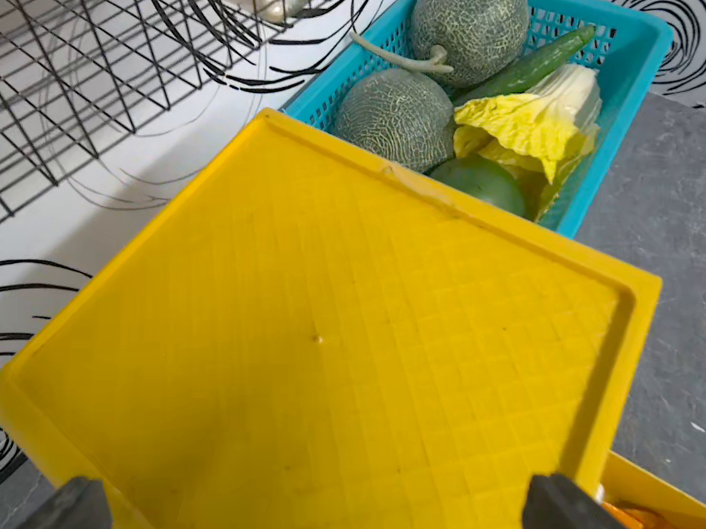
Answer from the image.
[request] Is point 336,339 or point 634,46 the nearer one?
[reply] point 336,339
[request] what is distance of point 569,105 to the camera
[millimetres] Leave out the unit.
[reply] 460
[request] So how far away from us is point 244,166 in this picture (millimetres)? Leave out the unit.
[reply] 236
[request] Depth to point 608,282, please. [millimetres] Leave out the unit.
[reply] 197
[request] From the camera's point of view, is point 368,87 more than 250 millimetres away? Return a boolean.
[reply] true
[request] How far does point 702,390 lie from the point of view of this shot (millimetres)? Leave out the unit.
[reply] 403
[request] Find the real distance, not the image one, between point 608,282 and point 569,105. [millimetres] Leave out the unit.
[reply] 319
